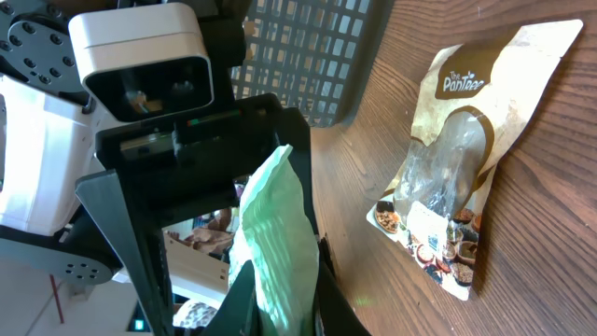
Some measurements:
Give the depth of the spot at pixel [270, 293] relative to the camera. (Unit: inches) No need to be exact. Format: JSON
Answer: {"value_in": 3}
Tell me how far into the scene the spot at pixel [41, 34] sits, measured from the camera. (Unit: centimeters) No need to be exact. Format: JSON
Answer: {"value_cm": 17}
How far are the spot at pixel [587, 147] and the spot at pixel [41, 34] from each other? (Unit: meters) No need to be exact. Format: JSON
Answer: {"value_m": 0.34}
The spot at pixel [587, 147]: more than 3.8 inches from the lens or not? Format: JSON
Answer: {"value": true}
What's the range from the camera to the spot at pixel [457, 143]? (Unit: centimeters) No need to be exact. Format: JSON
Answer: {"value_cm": 26}
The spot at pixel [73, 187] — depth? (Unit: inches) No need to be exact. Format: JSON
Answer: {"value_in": 11}
